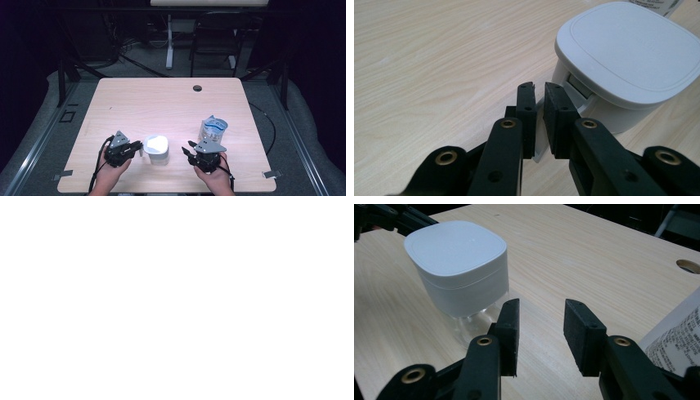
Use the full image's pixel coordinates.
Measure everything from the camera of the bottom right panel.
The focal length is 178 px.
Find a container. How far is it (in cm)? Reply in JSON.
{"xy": [460, 269], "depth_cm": 12.9}
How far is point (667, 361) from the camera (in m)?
0.127
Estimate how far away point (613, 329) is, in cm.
24.1
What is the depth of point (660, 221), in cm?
150.3
